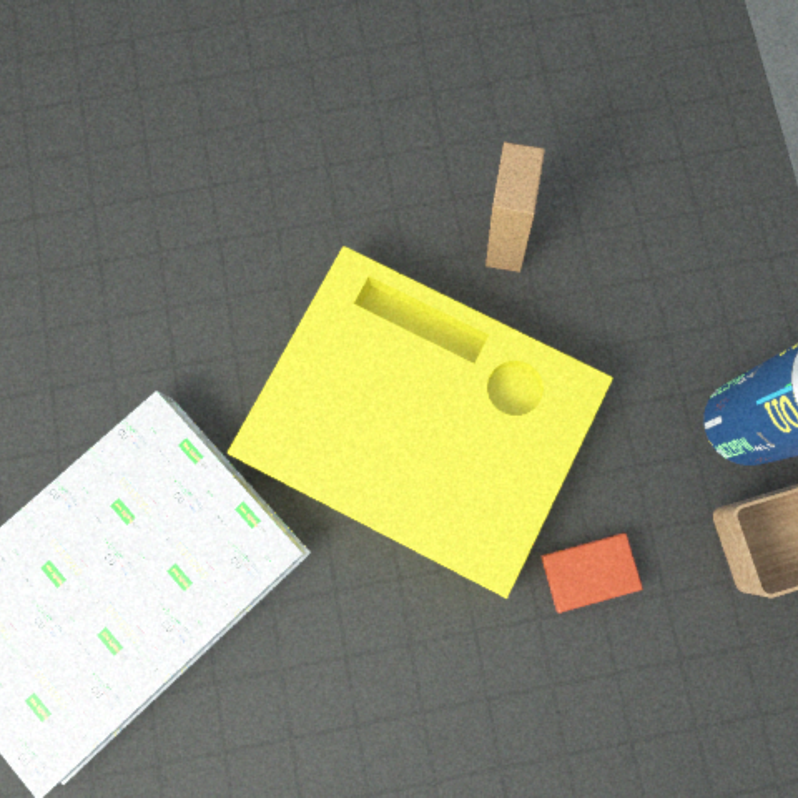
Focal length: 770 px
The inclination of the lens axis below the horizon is 79 deg.
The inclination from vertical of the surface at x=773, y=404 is 0 deg.
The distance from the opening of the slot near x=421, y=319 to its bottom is 1.9cm.
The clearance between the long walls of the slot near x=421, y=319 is 2.0cm.
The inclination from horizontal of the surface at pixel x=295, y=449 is 0 deg.
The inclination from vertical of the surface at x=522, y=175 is 90 deg.
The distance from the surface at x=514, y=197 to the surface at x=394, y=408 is 13.7cm.
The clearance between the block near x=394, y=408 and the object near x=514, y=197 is 3.6cm.
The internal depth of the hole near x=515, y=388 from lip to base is 1.5cm.
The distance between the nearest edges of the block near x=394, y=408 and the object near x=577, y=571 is 1.0cm.
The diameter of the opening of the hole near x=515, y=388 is 3.3cm.
